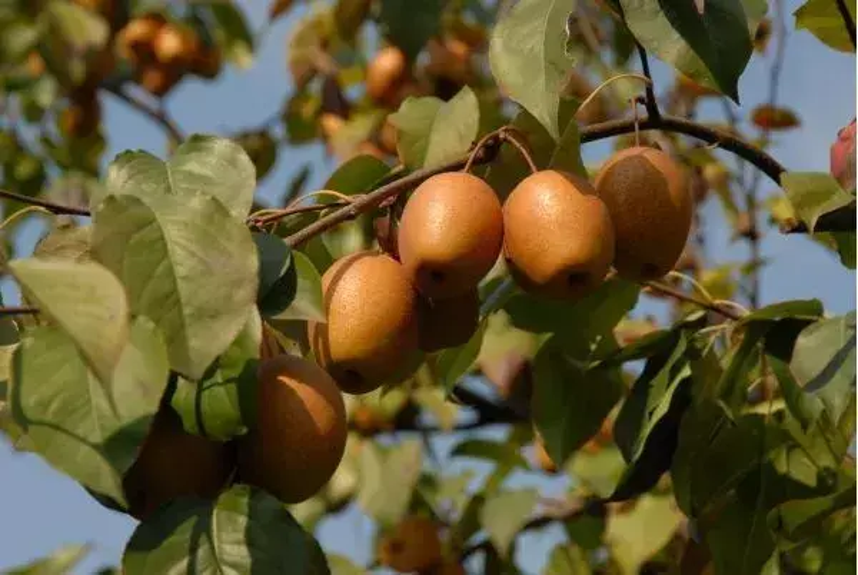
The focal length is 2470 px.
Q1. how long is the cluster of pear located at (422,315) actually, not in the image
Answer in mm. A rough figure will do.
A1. 265

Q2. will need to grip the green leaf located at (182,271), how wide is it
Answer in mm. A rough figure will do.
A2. 53

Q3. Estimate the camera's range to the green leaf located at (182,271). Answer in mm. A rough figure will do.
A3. 945

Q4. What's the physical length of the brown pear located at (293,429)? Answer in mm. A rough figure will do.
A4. 58

